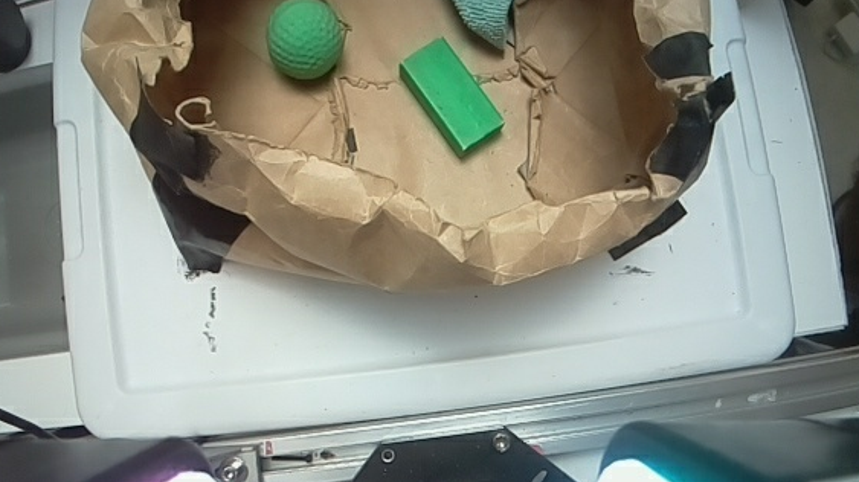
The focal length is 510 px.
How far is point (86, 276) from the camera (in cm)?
28.7
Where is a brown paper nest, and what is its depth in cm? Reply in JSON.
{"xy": [418, 224], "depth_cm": 16.4}
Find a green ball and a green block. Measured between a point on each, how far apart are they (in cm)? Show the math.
Green ball: pixel (302, 37), depth ≈ 25.7 cm
Green block: pixel (452, 96), depth ≈ 27.4 cm
Offset across the image ≈ 8.3 cm
Depth offset = 27.4 − 25.7 = 1.7 cm
Total distance = √(offset across the image² + depth offset²) = √(8.3² + 1.7²) = 8.5 cm
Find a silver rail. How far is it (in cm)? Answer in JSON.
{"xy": [571, 420], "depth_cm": 27.3}
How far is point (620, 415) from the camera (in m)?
0.27
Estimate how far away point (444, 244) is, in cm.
16.4
